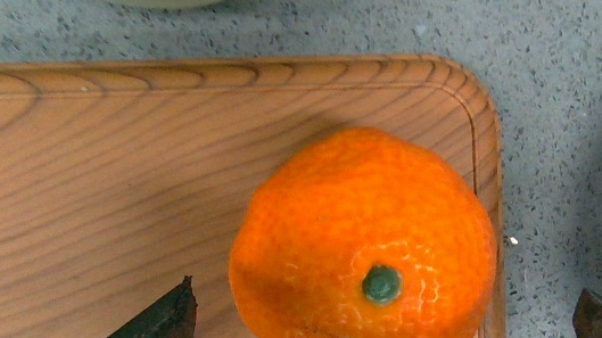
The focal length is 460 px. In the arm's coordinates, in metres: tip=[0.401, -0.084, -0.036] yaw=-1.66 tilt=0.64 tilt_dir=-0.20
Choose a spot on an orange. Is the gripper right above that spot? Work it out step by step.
Orange: pixel (363, 263)
Going straight down, the gripper lands at: (384, 301)
Error right in the image ≈ -0.005 m
Error up in the image ≈ 0.008 m
Image right, in the arm's axes = (cos(yaw), sin(yaw)) = (cos(-1.66), sin(-1.66)) = (-0.089, -0.996)
Image up, in the arm's axes = (-sin(yaw), cos(yaw)) = (0.996, -0.089)
Move = error right · image right + error up · image up = -0.005 · (-0.089, -0.996) + 0.008 · (0.996, -0.089) = (0.008, 0.004) m
Goal = tip + move = (0.401, -0.084) + (0.008, 0.004) = (0.409, -0.080) m
Distance to move = √(0.008² + 0.004²) = 0.009 m
Lined up (within 0.02 m)? 0.009 < 0.02, so yes
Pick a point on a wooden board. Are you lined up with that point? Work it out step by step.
Wooden board: pixel (120, 170)
Going straight down, the gripper lands at: (384, 301)
Error right in the image ≈ -0.083 m
Error up in the image ≈ 0.041 m
Image right, in the arm's axes = (cos(yaw), sin(yaw)) = (cos(-1.66), sin(-1.66)) = (-0.089, -0.996)
Image up, in the arm's axes = (-sin(yaw), cos(yaw)) = (0.996, -0.089)
Move = error right · image right + error up · image up = -0.083 · (-0.089, -0.996) + 0.041 · (0.996, -0.089) = (0.048, 0.079) m
Goal = tip + move = (0.401, -0.084) + (0.048, 0.079) = (0.449, -0.005) m
Distance to move = √(0.048² + 0.079²) = 0.092 m
Lined up (within 0.02 m)? 0.092 ≥ 0.02, so no
